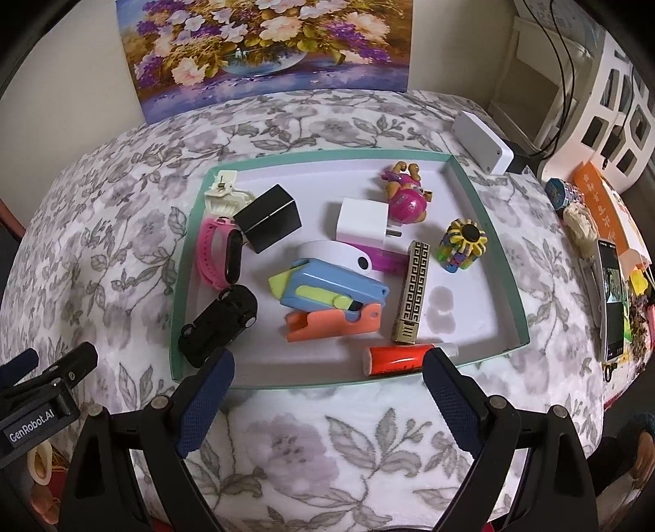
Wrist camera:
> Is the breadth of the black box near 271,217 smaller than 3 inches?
yes
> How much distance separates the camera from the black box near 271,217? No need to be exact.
20 centimeters
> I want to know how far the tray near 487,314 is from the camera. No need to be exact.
20 centimeters
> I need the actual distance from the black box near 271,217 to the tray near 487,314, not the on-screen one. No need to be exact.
21 centimeters
